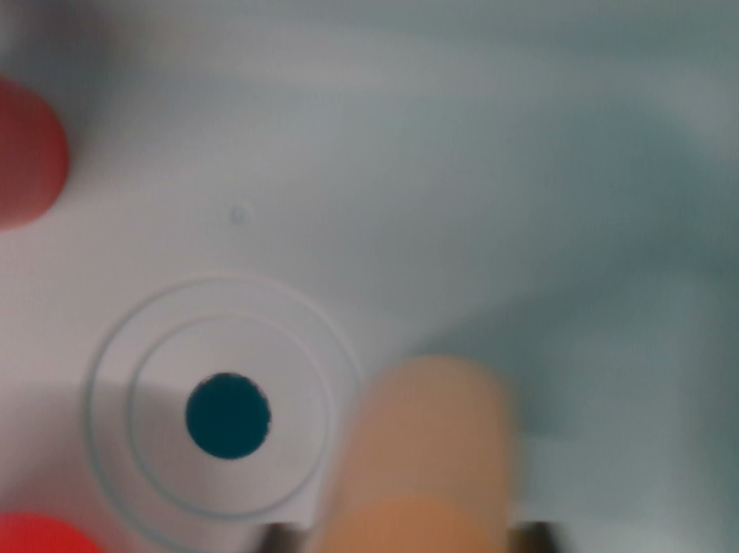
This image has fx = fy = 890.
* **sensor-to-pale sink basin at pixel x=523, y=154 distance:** 17.8 centimeters.
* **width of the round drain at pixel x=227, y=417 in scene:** 5.9 centimeters.
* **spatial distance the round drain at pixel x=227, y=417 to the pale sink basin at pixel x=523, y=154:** 8.1 centimeters.
